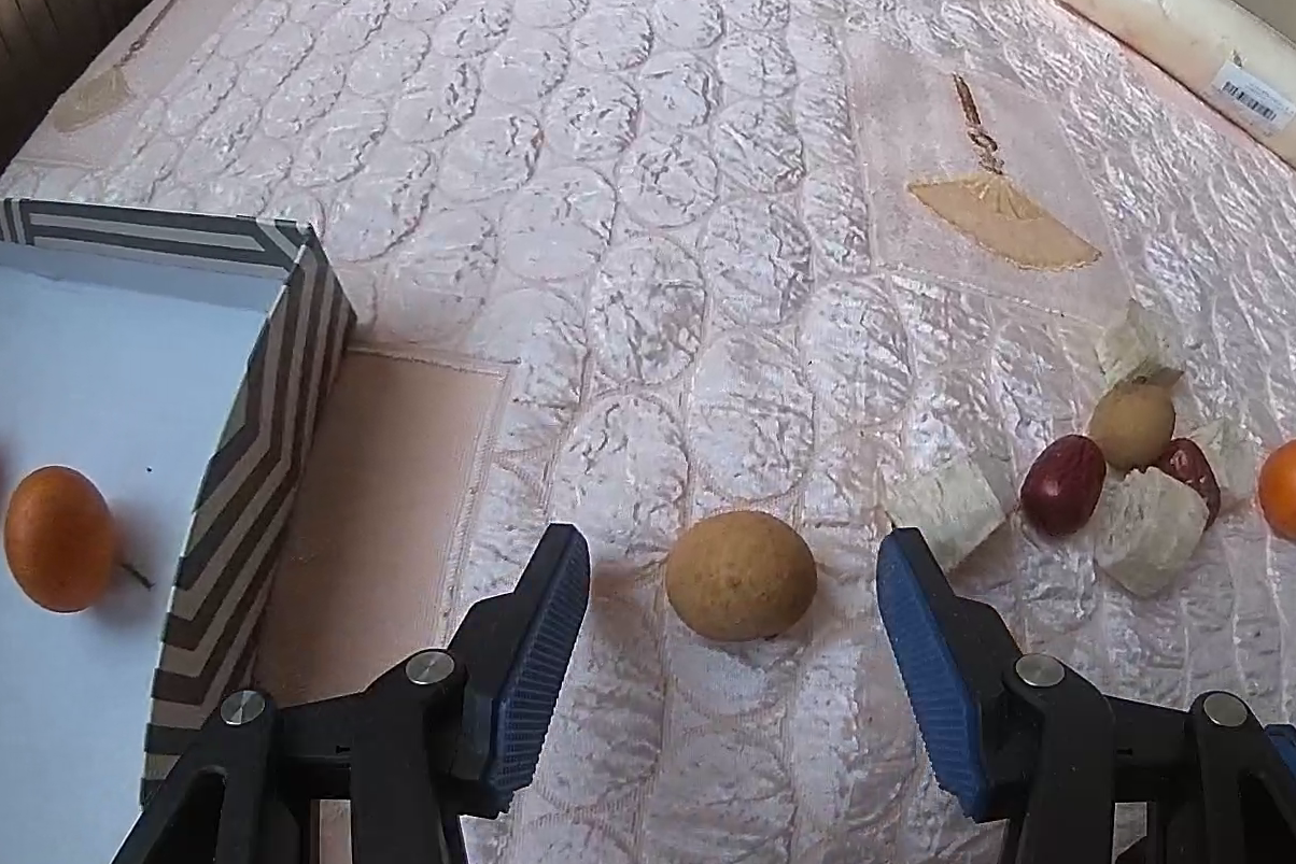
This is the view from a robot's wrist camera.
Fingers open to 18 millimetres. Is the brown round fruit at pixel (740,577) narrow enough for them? no
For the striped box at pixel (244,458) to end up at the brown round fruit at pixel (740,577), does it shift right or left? right
